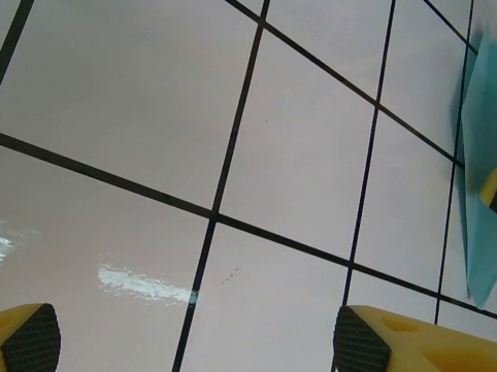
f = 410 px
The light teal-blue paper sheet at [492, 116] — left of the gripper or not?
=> No.
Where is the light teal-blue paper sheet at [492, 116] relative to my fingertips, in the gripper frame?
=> Right 0.234 metres, then down 0.027 metres, then forward 0.237 metres.
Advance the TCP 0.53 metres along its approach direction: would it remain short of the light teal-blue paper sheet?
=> No.
